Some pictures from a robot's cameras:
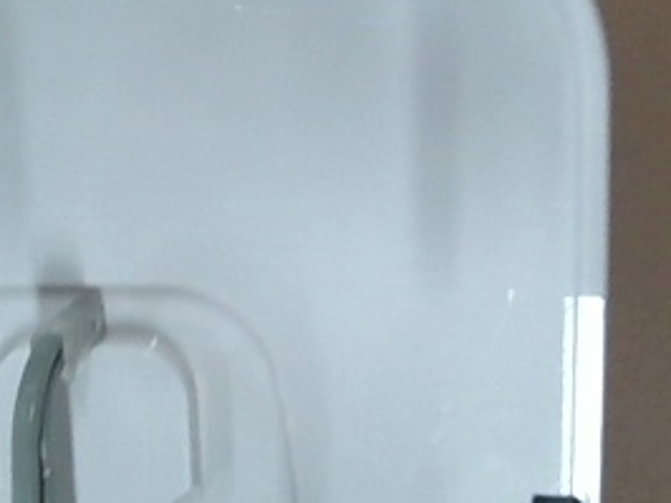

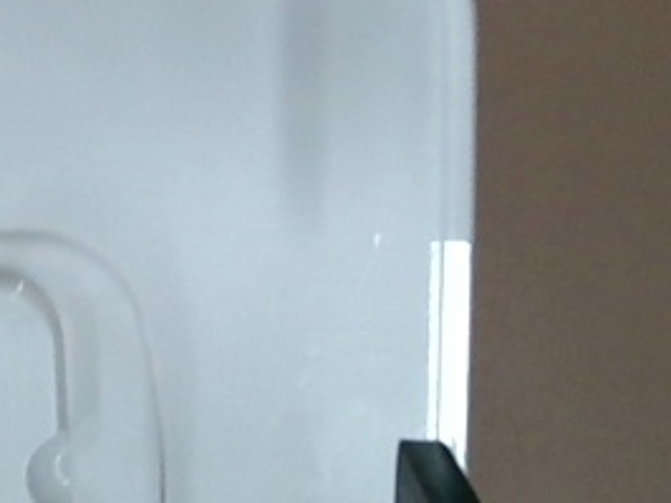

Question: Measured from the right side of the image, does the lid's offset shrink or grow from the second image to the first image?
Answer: shrink

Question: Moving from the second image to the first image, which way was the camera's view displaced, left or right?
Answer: left

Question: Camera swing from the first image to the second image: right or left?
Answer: right

